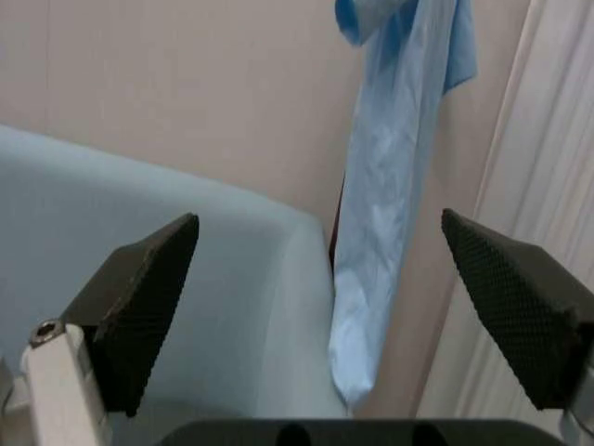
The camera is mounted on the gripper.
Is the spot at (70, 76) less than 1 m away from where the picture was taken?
Yes.

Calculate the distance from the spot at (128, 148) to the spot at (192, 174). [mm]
The straight-line distance between the spot at (128, 148) and the spot at (192, 174) is 147 mm.

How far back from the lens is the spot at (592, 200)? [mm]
The z-distance from the camera to the spot at (592, 200) is 571 mm.

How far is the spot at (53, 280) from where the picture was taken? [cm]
Relative to the camera, the spot at (53, 280) sits at a depth of 62.1 cm.

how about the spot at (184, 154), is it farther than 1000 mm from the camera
No.

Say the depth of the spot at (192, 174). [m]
From where the picture was taken, the spot at (192, 174) is about 0.715 m away.

